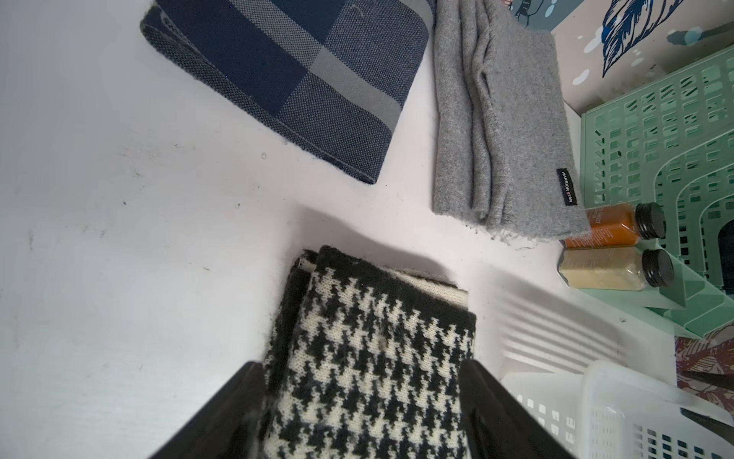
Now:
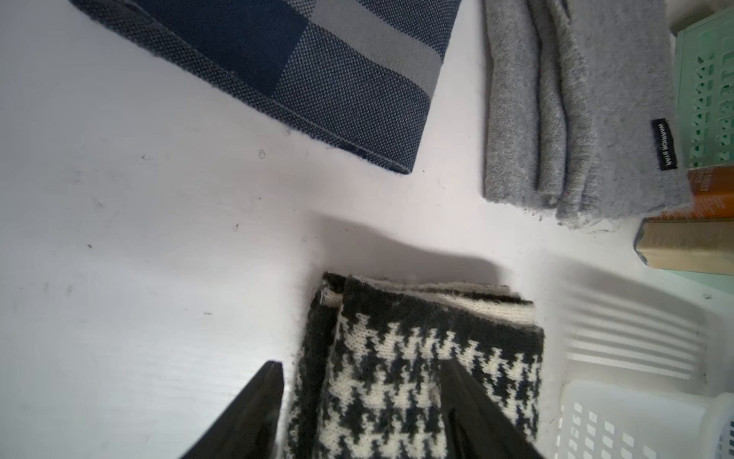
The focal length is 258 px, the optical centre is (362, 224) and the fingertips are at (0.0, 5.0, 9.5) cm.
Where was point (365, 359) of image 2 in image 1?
[329, 300]
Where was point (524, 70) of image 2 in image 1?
[461, 122]
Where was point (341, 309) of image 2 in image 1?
[314, 269]
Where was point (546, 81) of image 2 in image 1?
[476, 131]
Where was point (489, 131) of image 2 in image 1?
[436, 162]
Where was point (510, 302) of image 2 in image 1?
[447, 285]
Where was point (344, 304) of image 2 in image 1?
[317, 264]
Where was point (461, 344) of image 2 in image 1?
[407, 312]
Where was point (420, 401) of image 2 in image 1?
[371, 347]
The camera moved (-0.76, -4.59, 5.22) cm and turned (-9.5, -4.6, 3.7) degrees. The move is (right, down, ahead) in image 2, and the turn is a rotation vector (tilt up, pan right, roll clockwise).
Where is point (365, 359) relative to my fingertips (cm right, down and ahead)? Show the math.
In image 1: (329, 300)
Lens distortion: small
Corrected for the turn = (329, 300) rotated by (9.5, 4.6, -3.7) degrees = (354, 256)
Disparity in y = 256 - 359 = -103 px
Pixels from centre = 256 - 224 = 32 px
Depth = (focal length × move down - pixels from centre × move ahead) / disparity = (258 × (-4.59) - 32 × 5.22) / (-103) = (-1184.22 - 167.04) / (-103) = -1351.26 / (-103) = 13.1 cm
Right of the camera ≈ 0.1 cm
Down from the camera ≈ 6.4 cm
Offset = (right, down, depth) - fingertips = (0.1, 6.4, 13.1) - (0.0, 5.0, 9.5) = (0.1, 1.4, 3.6) cm
Between the fingers? no
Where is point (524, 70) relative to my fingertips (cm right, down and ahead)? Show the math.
In image 1: (461, 122)
Lens distortion: small
Corrected for the turn = (461, 122) rotated by (9.5, 4.6, -3.7) degrees = (487, 56)
Disparity in x = 487 - 524 = -37 px
Pixels from centre = 487 - 362 = 125 px
Depth = (focal length × move right - pixels from centre × move ahead) / disparity = (258 × (-0.76) - 125 × 5.22) / (-37) = (-196.08 - 652.5) / (-37) = -848.58 / (-37) = 22.9 cm
Right of the camera ≈ 14.4 cm
Down from the camera ≈ -12.8 cm
Offset = (right, down, depth) - fingertips = (14.4, -12.8, 22.9) - (0.0, 5.0, 9.5) = (14.4, -17.8, 13.4) cm
Between the fingers? no
